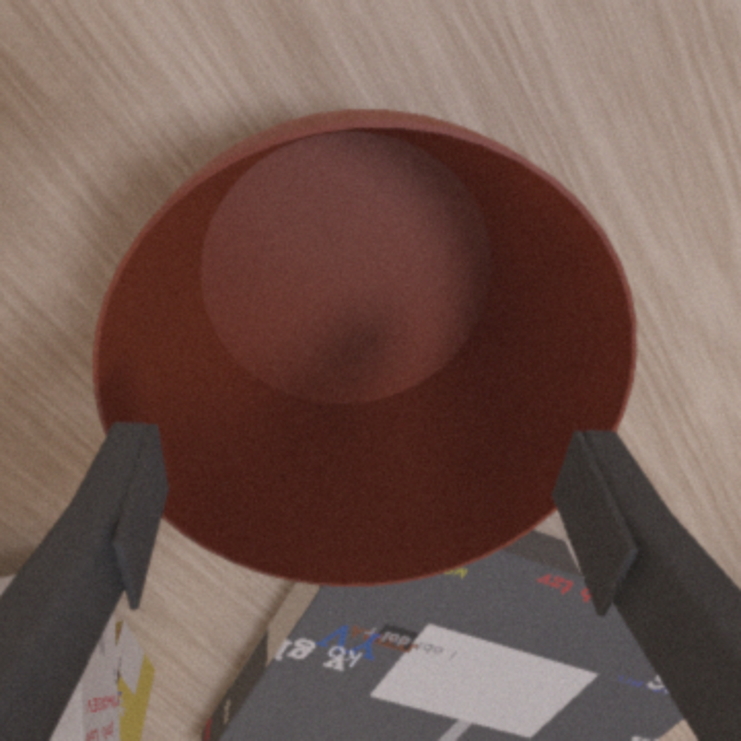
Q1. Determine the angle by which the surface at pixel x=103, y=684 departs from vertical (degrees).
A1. 0

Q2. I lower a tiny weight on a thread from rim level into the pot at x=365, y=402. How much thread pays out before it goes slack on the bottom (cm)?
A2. 6

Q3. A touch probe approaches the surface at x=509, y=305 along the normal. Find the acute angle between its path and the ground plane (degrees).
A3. 18

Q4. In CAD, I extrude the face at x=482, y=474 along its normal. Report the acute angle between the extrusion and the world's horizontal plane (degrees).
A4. 8

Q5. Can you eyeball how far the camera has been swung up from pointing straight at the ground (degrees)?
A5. 31

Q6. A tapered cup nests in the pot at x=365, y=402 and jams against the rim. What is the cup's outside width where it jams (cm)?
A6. 11

